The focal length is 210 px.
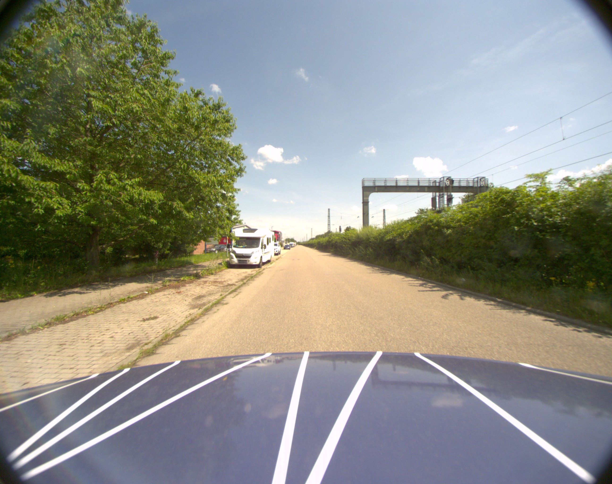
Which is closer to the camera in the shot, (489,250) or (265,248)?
(489,250)

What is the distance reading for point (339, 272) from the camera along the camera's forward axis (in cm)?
1223

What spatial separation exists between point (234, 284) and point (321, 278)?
3916mm

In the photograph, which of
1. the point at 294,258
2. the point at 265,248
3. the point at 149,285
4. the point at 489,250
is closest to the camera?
the point at 489,250

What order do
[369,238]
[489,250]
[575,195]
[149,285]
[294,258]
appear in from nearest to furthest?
[575,195] → [489,250] → [149,285] → [369,238] → [294,258]

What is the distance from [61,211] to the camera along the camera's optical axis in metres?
5.63

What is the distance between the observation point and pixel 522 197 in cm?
584

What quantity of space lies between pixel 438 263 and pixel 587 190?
472 cm

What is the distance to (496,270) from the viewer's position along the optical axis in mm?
6222

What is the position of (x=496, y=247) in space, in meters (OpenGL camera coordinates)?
(5.61, -0.09, -6.38)

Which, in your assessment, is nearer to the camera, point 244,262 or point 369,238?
point 244,262

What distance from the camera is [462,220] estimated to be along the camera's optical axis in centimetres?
834

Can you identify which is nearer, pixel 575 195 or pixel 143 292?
pixel 575 195

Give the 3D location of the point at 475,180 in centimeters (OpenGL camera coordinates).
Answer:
(2107, 798, -2688)

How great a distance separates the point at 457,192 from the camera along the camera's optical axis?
27647mm

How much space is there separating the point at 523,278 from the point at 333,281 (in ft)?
19.4

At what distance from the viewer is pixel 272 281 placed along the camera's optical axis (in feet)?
32.0

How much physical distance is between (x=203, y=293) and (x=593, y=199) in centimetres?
1042

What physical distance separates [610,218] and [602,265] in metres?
0.95

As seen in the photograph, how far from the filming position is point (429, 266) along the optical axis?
9005 millimetres

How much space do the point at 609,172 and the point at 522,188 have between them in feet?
4.46

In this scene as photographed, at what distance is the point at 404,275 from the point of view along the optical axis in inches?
388

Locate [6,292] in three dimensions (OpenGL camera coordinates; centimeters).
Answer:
(-858, -138, -613)
